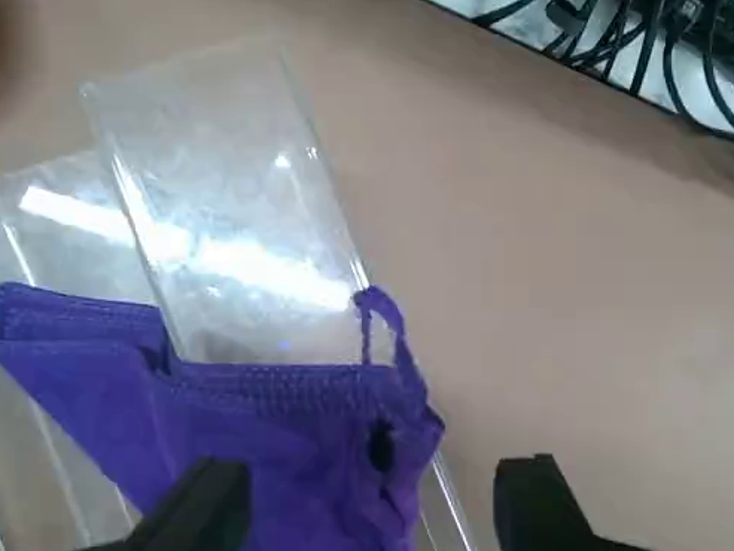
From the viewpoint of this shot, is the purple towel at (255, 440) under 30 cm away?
Yes
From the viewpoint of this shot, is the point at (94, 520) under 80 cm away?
Yes
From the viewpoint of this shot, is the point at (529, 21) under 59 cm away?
Yes
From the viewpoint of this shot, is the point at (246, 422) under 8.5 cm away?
No
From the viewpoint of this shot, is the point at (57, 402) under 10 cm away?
No
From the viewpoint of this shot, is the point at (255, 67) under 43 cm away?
Yes
